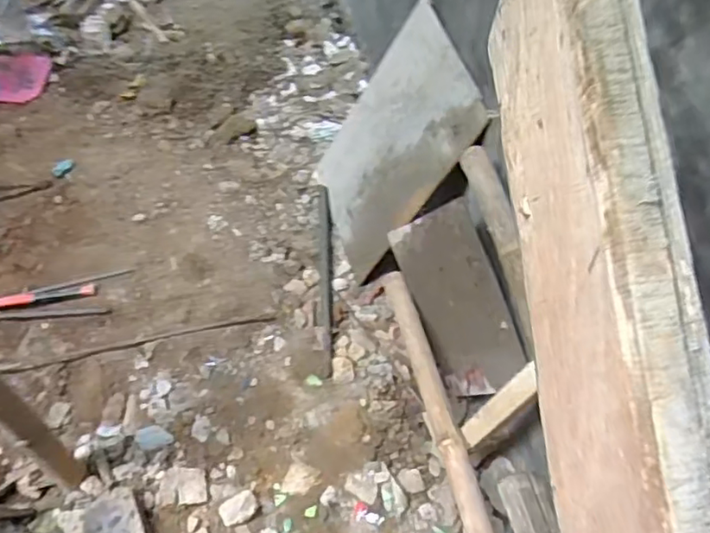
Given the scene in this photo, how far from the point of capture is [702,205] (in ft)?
2.625

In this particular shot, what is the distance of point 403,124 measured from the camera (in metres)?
1.683

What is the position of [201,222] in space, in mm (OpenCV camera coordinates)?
(-467, -135, 1905)

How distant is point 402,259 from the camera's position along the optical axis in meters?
1.613

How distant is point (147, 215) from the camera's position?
1.912 m

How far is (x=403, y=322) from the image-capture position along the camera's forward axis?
5.204ft

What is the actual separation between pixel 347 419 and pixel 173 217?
2.738 ft

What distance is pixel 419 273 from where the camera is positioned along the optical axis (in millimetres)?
1588

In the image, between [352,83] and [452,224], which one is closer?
[452,224]

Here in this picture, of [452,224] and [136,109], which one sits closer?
[452,224]

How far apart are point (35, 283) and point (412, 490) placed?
115.7cm

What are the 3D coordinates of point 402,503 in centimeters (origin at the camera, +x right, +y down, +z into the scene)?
(11.3, 56.6, 146.4)

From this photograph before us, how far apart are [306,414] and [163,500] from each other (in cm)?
38.7

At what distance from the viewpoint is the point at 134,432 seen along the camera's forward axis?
1.547 meters

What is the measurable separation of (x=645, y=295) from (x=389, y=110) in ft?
5.114

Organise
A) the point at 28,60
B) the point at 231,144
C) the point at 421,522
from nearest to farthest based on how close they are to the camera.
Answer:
the point at 421,522 < the point at 231,144 < the point at 28,60

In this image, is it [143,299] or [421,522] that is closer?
[421,522]

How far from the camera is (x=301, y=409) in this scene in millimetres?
1594

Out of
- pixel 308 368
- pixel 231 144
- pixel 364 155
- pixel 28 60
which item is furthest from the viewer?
pixel 28 60

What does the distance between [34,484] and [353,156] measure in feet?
4.012

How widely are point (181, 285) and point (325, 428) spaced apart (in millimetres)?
572

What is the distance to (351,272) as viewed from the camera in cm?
184.6

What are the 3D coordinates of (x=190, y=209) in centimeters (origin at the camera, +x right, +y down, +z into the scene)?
(-51.2, -17.8, 194.8)
